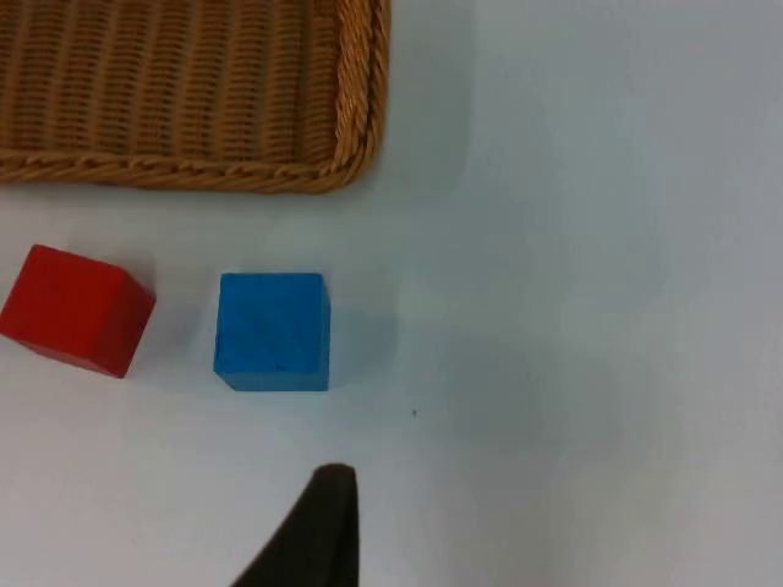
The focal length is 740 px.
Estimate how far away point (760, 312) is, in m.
0.400
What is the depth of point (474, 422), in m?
0.384
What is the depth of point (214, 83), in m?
0.438
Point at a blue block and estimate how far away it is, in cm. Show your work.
Pixel: (273, 314)
Endpoints: (272, 274), (272, 390)
Size in pixels = 390 - 274 = 116 px
True size ≈ 6.0 cm
Distance = focal length · true size / size in pixels = 740 · 6.0 / 116 = 38.3 cm
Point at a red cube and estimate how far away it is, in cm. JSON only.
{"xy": [75, 308], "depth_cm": 35.7}
